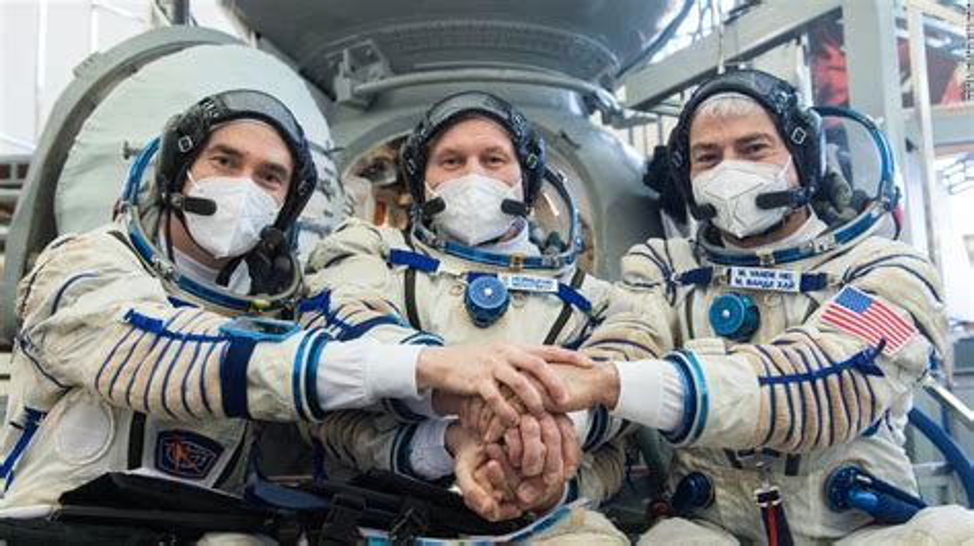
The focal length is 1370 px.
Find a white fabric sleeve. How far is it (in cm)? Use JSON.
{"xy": [366, 372], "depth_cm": 176.1}
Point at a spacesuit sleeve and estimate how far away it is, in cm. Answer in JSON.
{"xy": [185, 347], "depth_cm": 175.9}
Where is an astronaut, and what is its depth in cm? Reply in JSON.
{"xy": [473, 302], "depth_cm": 196.3}
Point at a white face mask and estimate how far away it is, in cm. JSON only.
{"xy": [742, 196], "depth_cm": 196.3}
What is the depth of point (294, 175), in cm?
205.8
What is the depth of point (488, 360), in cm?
176.2
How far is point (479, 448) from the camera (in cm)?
177.0
